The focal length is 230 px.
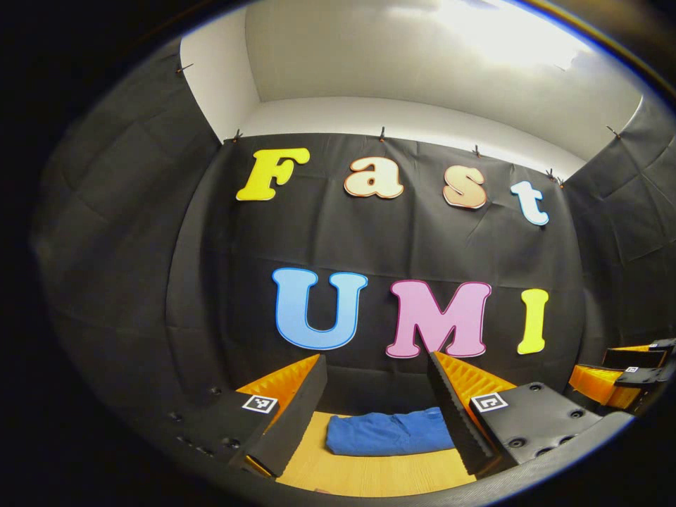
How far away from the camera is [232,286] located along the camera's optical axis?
796 millimetres

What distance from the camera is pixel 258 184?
877 millimetres

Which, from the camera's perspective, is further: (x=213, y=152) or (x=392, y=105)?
(x=392, y=105)

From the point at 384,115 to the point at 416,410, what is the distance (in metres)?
1.961

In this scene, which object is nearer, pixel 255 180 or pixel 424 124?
pixel 255 180

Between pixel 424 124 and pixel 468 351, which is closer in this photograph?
pixel 468 351

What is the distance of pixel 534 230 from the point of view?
26.07 inches

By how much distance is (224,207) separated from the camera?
87.7cm

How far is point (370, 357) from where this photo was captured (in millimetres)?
672

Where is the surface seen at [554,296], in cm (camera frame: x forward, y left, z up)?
(58.7, -88.0, -20.2)

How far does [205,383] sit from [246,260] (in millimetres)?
605

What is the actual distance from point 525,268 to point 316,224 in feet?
2.698

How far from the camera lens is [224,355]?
749 mm

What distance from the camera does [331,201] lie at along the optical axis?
0.805 metres

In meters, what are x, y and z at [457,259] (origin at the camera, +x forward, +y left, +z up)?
(0.689, -0.404, -0.022)

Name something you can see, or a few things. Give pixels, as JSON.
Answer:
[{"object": "blue garment", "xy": [389, 432]}, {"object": "counter", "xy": [375, 475]}]

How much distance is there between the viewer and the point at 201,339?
71.3 cm

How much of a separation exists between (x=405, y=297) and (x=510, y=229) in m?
0.527
